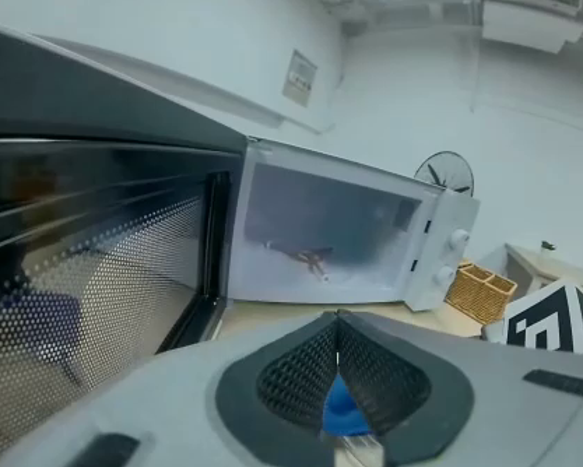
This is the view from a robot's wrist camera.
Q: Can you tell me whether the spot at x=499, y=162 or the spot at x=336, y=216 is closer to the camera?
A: The spot at x=336, y=216.
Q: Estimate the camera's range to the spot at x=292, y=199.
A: 0.53 m.
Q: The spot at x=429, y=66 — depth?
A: 1.62 m.
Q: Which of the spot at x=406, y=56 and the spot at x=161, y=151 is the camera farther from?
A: The spot at x=406, y=56.
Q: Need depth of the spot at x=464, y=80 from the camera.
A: 1.42 m.
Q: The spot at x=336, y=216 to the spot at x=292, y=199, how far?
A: 0.12 m.
